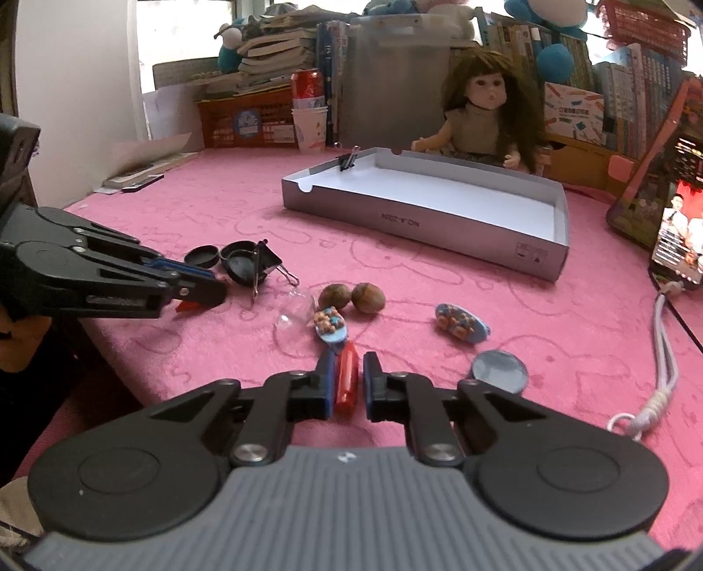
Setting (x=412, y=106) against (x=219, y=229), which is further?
(x=412, y=106)

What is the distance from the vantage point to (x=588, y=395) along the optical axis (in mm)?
145

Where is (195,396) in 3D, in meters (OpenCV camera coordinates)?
(-0.042, 0.032, 0.079)

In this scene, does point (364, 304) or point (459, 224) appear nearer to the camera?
point (364, 304)

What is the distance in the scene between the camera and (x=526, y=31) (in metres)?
0.426

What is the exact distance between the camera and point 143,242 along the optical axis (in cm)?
32.3

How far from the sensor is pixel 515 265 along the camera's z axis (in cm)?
25.4

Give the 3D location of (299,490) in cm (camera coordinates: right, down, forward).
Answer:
(-0.8, 3.5, 4.7)

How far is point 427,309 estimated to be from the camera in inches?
8.65

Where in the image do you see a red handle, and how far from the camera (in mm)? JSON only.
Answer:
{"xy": [346, 378], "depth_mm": 142}

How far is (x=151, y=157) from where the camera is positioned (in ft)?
2.142

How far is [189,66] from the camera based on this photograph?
0.717 metres

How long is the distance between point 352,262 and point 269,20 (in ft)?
2.676

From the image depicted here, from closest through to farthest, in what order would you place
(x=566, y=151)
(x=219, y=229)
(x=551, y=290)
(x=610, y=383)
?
(x=610, y=383) → (x=551, y=290) → (x=219, y=229) → (x=566, y=151)

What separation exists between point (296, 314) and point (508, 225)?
25.7cm

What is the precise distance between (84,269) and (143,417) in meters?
0.111

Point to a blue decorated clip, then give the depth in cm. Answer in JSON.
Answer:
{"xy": [329, 327], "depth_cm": 18.9}

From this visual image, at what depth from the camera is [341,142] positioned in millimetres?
670

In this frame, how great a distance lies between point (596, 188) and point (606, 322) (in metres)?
0.408
